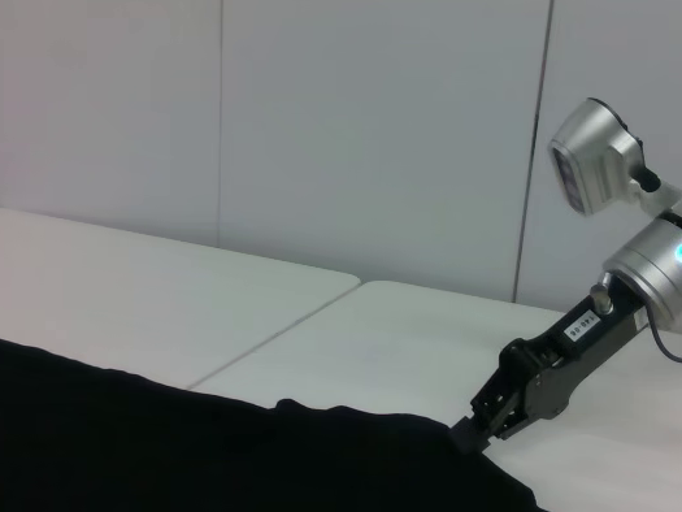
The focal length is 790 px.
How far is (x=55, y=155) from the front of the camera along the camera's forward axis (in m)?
1.067

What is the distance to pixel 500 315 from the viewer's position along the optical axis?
0.817 metres

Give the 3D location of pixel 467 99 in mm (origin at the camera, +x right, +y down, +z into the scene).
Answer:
(135, -168, 849)

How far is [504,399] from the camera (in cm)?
48.9

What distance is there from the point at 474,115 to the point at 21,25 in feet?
1.996

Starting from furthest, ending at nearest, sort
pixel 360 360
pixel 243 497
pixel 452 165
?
pixel 452 165
pixel 360 360
pixel 243 497

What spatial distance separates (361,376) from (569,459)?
0.178m

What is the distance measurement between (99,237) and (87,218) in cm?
7.4

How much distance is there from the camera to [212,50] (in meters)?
0.946

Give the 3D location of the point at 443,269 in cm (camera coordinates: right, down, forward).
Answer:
(11.7, 1.6, 90.1)

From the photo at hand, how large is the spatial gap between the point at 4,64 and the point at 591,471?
0.905m

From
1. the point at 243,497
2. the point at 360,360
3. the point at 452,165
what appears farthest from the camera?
the point at 452,165

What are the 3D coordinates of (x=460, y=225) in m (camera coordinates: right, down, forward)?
(0.133, -0.034, 0.882)

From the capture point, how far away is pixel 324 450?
48.8 centimetres

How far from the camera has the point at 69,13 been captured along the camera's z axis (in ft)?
3.296

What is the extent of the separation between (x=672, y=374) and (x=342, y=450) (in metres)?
0.343

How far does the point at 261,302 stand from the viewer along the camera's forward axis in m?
0.804

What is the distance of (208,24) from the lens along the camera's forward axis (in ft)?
3.084

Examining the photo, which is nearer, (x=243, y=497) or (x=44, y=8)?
(x=243, y=497)

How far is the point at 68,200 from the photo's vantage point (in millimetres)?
1080

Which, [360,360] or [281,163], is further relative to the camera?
[281,163]

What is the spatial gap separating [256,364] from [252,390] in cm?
5.2
